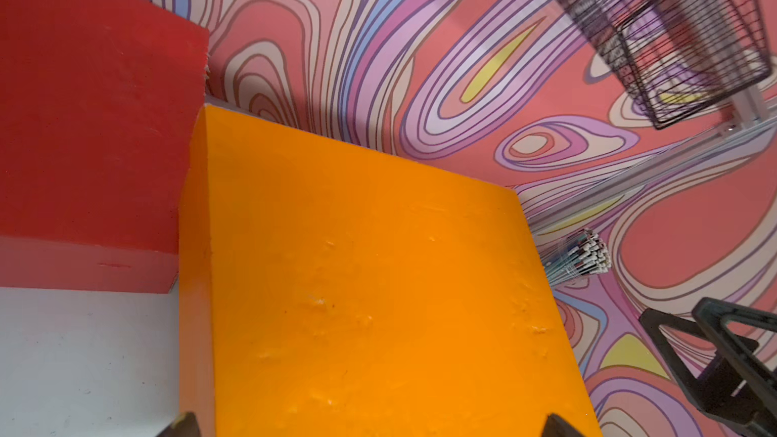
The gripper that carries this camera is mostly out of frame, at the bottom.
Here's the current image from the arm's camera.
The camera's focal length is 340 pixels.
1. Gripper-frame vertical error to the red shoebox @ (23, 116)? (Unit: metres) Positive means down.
-0.053
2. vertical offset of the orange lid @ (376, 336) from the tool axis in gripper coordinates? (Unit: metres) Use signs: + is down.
0.053
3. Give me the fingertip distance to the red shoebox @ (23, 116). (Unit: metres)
0.315
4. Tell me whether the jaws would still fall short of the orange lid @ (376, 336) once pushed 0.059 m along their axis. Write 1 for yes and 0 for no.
1
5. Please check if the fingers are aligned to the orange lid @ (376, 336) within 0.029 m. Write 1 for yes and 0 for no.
0
